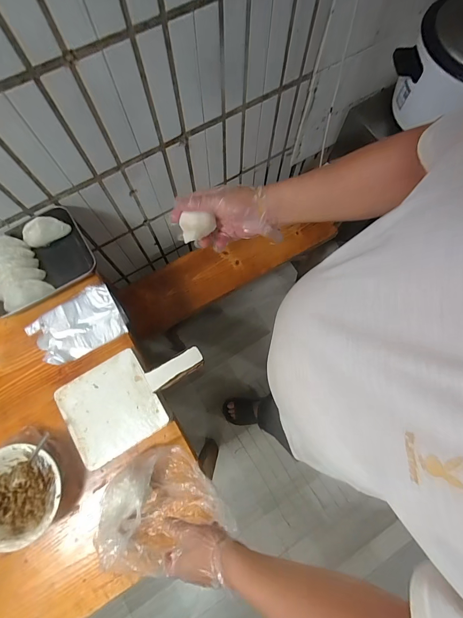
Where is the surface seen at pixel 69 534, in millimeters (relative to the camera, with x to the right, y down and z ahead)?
(-314, 436, 589)

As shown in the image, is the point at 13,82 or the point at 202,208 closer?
the point at 202,208

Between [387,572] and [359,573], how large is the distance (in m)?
0.11

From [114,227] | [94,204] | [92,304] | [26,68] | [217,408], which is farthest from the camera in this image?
[217,408]

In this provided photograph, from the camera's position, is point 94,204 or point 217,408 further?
point 217,408

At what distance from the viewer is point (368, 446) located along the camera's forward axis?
0.25 metres

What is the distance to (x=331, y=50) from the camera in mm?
797

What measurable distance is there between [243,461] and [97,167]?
114.7cm

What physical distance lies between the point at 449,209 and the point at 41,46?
23.37 inches

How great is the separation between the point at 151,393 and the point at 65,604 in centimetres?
40.0

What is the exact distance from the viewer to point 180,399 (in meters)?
1.27

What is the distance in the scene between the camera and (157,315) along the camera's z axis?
1.12 m

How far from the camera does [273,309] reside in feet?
4.58

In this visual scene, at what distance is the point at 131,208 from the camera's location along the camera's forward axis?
2.855 ft

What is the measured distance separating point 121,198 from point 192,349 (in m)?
0.47

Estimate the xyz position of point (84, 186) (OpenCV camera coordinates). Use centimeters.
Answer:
(-34.8, -29.1, 71.9)

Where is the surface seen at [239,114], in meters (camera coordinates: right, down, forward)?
(0.020, -0.503, 0.786)

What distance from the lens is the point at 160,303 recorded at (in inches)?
42.56

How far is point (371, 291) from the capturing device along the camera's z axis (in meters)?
0.28

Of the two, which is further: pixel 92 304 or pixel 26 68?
pixel 92 304

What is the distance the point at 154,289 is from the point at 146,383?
483 mm

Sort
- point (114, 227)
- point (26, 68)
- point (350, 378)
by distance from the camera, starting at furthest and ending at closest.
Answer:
point (114, 227) → point (26, 68) → point (350, 378)

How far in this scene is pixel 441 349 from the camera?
0.681 ft
